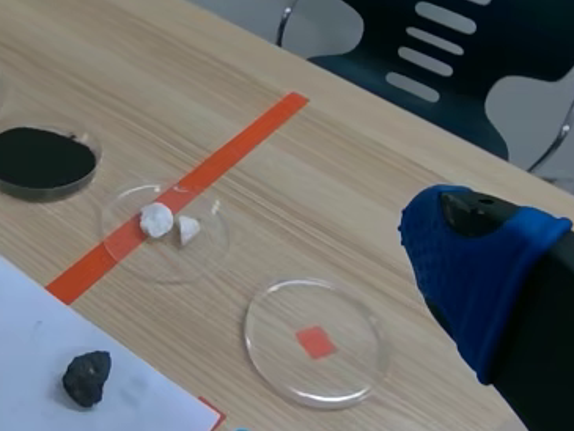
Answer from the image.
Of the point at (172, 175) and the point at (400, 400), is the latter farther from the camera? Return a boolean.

false

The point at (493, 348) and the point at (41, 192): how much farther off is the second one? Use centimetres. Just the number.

32.2

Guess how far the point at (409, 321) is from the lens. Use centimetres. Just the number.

42.9

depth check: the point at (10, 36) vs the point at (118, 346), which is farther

point at (10, 36)

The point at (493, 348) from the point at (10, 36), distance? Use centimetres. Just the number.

56.0

